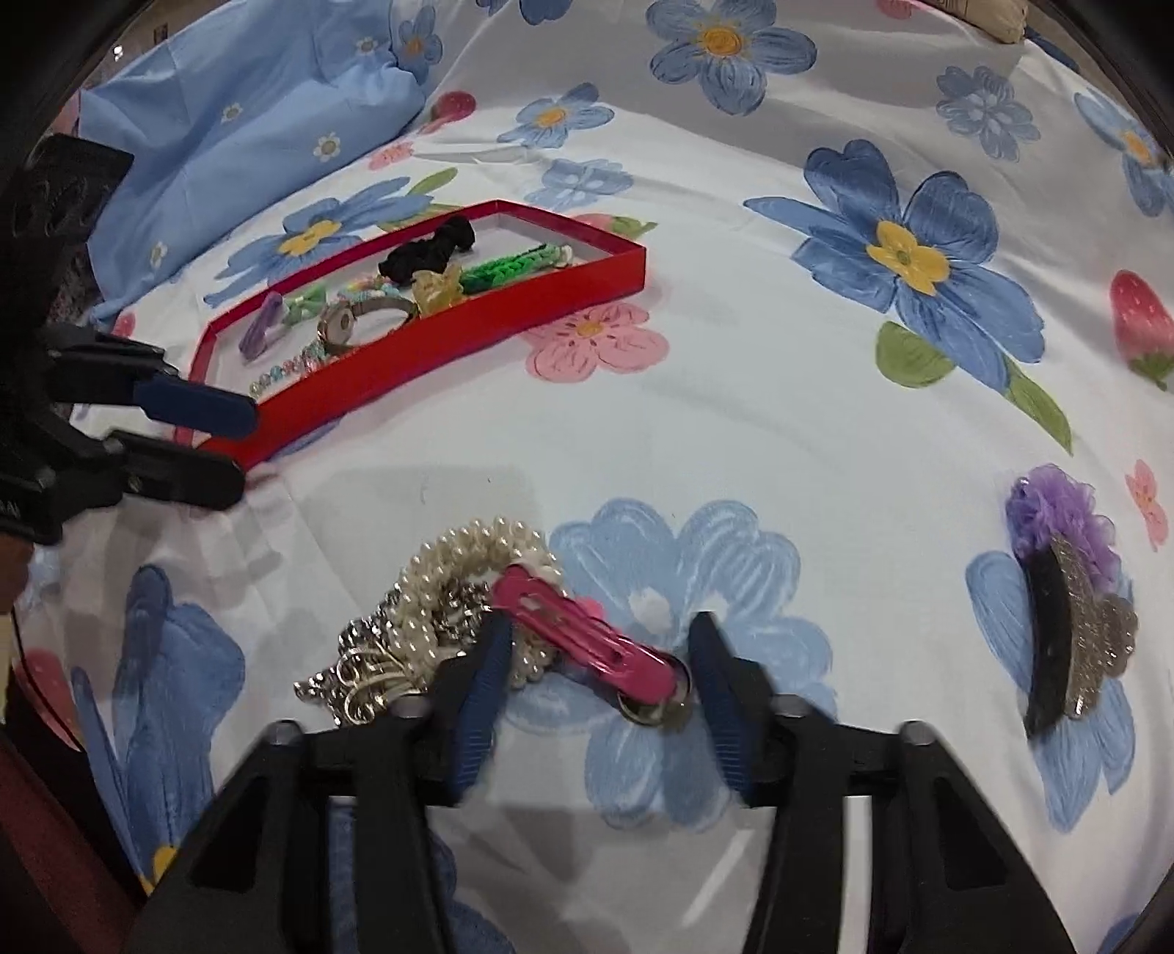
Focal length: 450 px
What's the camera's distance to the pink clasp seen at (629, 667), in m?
0.119 metres

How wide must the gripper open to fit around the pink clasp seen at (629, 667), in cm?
1.3 centimetres

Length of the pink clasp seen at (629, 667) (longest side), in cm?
6.0 centimetres

